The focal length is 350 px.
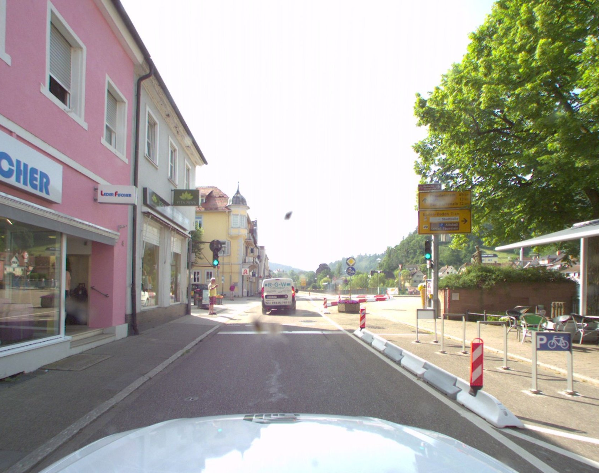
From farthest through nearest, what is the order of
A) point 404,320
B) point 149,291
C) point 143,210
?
point 404,320, point 149,291, point 143,210

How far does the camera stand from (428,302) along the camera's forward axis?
54.1 feet

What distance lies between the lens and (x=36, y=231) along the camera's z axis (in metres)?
6.40

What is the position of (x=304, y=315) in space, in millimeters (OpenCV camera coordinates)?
(174, 3798, 16609)

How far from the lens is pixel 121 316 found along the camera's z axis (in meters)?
8.62

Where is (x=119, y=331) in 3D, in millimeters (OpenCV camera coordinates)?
(-4662, 2381, 8219)

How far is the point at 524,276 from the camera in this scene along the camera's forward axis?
51.3 ft

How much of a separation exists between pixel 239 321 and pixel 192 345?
20.4ft

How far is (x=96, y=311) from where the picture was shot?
8088mm

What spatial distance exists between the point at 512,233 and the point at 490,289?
2.85m

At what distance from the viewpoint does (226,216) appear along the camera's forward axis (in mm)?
42016

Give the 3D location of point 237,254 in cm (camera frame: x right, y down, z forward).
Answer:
(-779, 216, 4130)

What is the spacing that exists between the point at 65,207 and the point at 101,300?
279 centimetres

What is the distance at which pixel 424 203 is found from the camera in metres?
16.5

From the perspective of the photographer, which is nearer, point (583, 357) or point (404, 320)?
point (583, 357)

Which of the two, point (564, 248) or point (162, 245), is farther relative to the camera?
point (564, 248)

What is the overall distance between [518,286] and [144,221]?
50.1ft

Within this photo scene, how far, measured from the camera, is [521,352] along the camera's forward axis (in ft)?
25.7

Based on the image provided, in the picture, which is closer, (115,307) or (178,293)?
(115,307)

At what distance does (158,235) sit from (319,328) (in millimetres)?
6535

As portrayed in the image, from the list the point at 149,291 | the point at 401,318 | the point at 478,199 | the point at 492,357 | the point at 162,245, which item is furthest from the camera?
the point at 478,199

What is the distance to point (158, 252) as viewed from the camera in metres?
12.2

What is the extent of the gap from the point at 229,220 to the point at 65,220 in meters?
35.9
